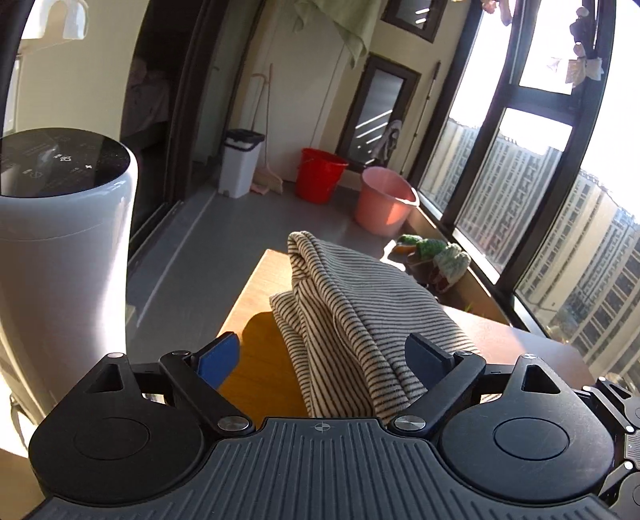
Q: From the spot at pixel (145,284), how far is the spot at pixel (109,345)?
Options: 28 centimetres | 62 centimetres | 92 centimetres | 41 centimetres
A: 92 centimetres
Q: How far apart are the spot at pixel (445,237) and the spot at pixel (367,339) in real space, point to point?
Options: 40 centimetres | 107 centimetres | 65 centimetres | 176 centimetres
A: 176 centimetres
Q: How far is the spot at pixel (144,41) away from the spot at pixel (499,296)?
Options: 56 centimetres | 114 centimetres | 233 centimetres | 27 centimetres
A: 233 centimetres
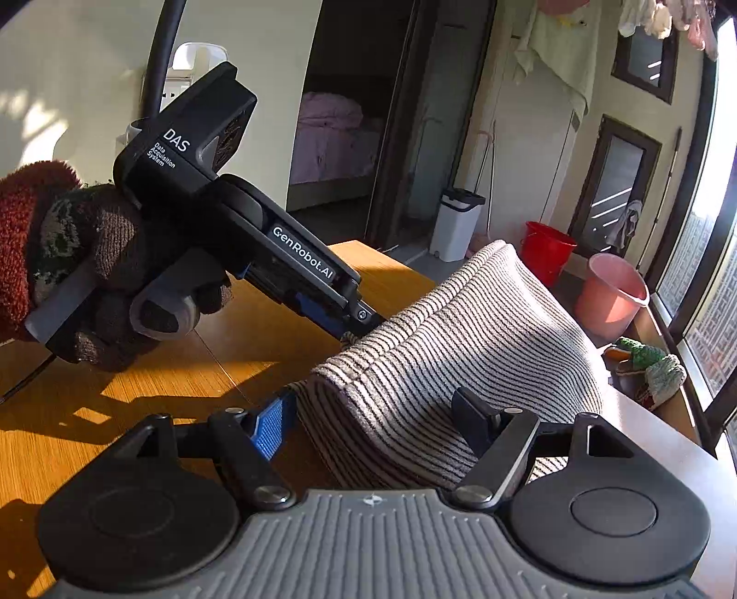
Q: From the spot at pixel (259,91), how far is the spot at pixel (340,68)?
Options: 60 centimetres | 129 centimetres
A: 129 centimetres
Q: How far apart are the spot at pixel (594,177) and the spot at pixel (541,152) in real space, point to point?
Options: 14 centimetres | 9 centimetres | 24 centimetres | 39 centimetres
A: 39 centimetres
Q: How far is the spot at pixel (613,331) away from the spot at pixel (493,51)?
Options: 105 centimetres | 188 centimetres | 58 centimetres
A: 188 centimetres
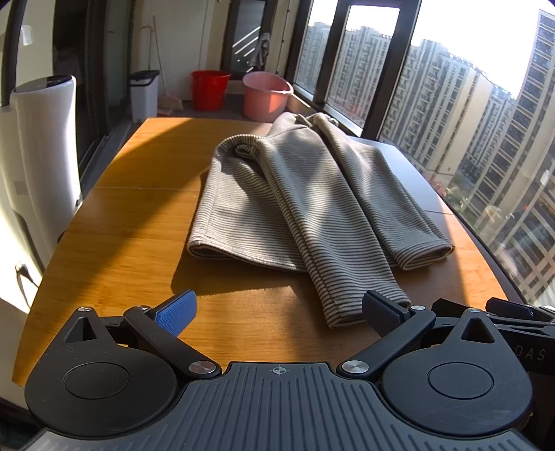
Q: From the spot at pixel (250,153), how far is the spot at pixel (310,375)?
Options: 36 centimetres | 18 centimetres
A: 36 centimetres
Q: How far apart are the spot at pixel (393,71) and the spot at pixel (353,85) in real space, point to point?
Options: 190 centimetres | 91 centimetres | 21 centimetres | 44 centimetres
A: 44 centimetres
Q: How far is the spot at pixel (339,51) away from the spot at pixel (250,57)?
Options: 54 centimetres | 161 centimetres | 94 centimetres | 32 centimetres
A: 94 centimetres
